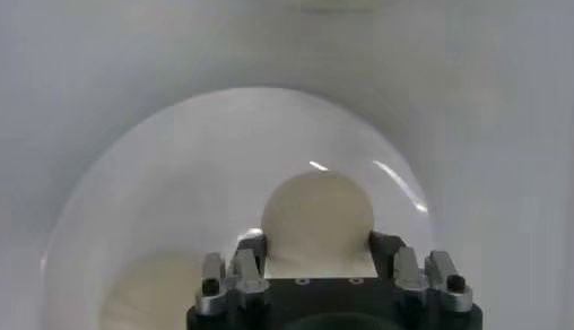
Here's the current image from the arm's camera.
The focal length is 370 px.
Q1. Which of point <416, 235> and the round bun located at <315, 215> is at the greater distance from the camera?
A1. Point <416, 235>.

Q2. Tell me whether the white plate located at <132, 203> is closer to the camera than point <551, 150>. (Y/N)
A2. Y.

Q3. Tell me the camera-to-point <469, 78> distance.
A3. 36.4 cm.

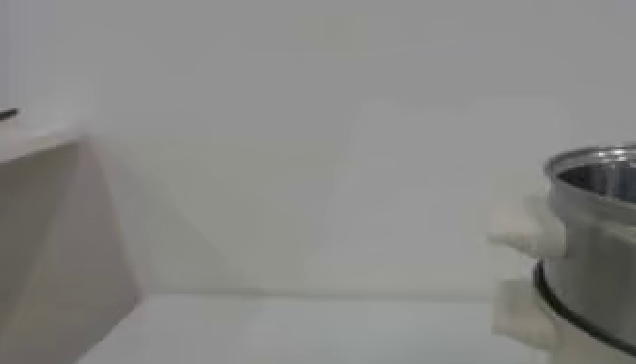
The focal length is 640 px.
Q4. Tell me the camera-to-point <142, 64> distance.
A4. 75.4 cm.

